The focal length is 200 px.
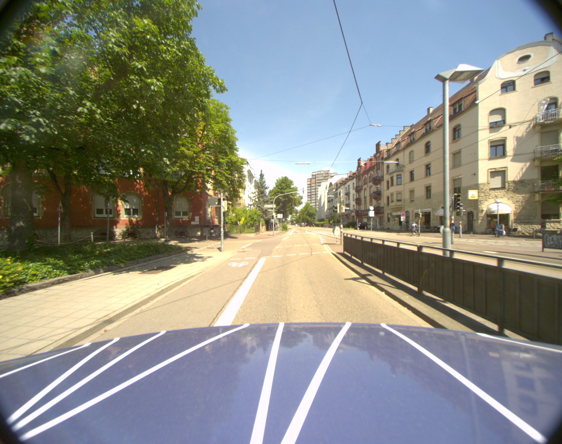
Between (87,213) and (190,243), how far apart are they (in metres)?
9.59

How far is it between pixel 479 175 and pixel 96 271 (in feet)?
110

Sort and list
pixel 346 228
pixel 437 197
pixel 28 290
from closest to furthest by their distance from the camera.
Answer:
pixel 28 290 → pixel 437 197 → pixel 346 228

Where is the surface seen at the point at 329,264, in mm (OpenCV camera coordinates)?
(2151, 1807, 8914)

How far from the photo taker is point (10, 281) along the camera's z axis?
12.9ft

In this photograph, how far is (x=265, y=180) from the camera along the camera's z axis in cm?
4115

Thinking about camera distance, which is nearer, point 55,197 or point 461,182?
point 55,197

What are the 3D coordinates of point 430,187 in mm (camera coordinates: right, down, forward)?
(22697, -5646, 30273)

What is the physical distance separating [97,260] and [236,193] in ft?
48.7

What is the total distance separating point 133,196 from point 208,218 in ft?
24.2

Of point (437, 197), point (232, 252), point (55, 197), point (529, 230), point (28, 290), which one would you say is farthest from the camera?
point (437, 197)

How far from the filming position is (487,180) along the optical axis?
22320 mm

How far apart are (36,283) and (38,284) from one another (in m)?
0.10

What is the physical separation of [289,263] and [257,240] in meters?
12.1

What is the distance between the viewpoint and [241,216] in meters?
30.7

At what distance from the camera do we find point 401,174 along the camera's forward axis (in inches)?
1450

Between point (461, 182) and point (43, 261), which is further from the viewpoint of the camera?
point (461, 182)

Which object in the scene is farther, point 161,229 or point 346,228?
point 346,228

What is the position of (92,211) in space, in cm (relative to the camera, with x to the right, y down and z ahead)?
(-1700, -111, 1764)

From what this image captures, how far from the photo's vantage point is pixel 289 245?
16.4m

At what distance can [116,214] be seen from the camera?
18.8m

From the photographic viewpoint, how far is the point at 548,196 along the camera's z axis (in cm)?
1965

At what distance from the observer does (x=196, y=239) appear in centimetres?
2015
